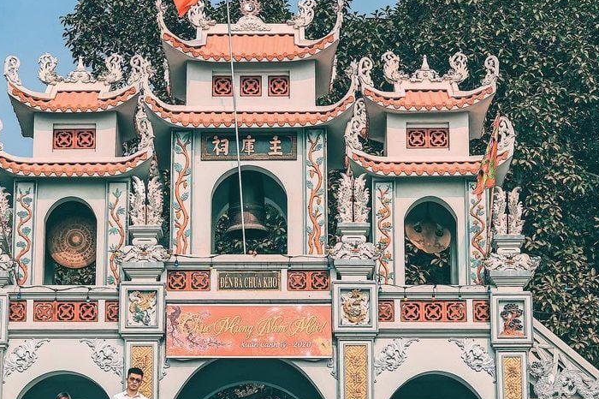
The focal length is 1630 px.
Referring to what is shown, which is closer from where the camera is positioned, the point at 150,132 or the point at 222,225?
the point at 150,132

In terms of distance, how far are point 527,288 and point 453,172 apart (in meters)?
7.05

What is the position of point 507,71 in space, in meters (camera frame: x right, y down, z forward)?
(5.31, -3.26, 41.86)

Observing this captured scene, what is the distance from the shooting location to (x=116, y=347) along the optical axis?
28553mm

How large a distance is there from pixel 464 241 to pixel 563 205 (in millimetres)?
9974

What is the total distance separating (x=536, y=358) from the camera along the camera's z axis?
96.0 ft

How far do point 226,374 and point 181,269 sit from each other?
102 inches

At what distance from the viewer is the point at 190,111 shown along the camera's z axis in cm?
3081

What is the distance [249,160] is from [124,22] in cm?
1521

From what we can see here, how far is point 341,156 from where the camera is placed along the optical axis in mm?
32337

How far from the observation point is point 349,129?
3114 cm

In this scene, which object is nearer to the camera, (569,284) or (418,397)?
(418,397)

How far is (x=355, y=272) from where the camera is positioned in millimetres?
28591

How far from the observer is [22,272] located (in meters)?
30.5

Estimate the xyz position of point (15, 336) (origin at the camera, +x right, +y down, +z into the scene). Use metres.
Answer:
(-5.00, 2.42, 28.64)

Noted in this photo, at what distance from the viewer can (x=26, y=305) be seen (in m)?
28.8

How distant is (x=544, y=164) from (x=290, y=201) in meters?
11.3

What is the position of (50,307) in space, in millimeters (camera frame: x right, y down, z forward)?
(-4405, 1918, 28791)

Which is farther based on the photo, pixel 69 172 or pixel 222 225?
pixel 222 225

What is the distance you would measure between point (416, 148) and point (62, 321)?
25.8ft

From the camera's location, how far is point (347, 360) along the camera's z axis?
2841 cm
